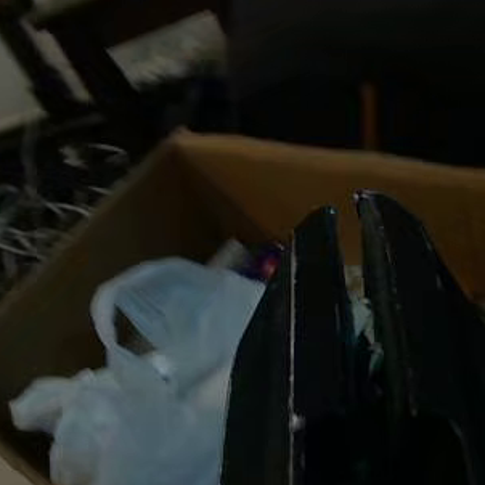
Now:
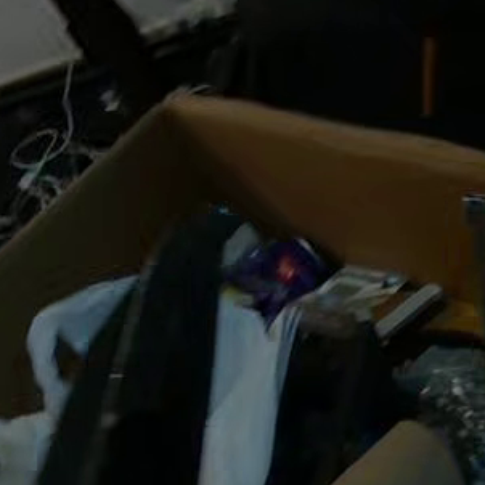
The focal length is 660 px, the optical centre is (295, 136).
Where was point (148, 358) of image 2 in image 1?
on the gripper
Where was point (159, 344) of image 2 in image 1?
on the gripper
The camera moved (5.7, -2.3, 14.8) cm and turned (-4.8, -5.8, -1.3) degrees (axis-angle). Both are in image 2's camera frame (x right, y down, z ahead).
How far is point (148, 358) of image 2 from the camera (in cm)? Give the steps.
Match in image 1: it moves with the camera, so can't triangulate
Depth by eye ≈ 7.4 cm
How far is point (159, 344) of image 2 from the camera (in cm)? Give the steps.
Match in image 1: it moves with the camera, so can't triangulate
Depth by eye ≈ 7.6 cm
